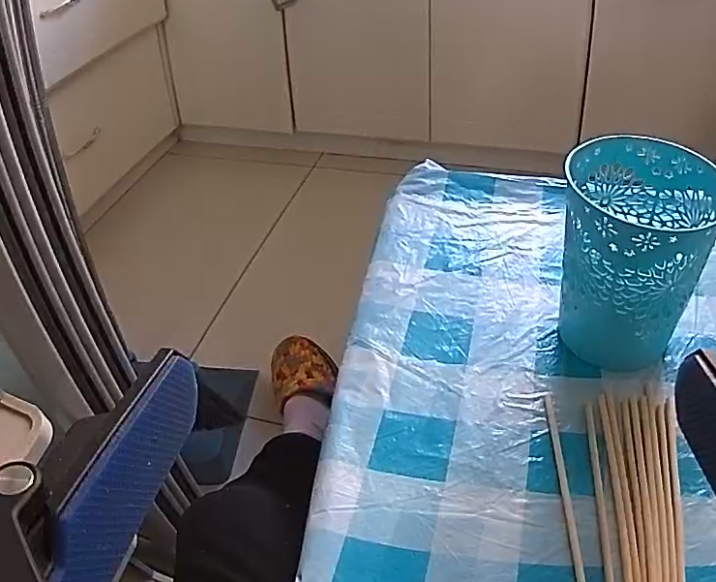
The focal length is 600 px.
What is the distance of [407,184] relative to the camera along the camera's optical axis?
0.677 m

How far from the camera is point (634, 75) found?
1174 mm

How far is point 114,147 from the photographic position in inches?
54.91

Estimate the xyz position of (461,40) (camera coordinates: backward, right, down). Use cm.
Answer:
(-125.3, 22.9, -56.7)

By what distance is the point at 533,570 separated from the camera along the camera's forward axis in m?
0.341

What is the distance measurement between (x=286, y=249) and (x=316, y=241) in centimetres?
6.9

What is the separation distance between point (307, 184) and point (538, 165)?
0.591 m

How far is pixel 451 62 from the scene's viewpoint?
1.297m

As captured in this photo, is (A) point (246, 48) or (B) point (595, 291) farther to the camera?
(A) point (246, 48)

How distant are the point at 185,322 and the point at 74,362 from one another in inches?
27.43

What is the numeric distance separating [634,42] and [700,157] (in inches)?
35.56

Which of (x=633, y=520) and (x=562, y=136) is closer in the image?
(x=633, y=520)

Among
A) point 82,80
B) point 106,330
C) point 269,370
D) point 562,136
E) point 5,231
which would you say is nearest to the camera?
point 5,231

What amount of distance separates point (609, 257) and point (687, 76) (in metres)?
1.039

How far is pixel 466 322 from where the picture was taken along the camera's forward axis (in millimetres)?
517

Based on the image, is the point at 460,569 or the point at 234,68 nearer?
the point at 460,569

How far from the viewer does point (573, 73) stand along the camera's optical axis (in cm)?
122.2

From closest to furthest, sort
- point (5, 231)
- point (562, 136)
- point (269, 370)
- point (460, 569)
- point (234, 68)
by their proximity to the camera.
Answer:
point (460, 569), point (5, 231), point (269, 370), point (562, 136), point (234, 68)

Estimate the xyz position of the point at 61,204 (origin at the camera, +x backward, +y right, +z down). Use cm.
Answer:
(-42.1, -23.3, -5.8)

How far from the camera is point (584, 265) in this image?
1.351ft

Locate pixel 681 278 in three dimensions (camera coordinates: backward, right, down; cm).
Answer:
(-37.9, 22.8, -0.2)

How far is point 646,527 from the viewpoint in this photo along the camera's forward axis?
34.4 cm

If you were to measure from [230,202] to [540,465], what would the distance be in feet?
3.940
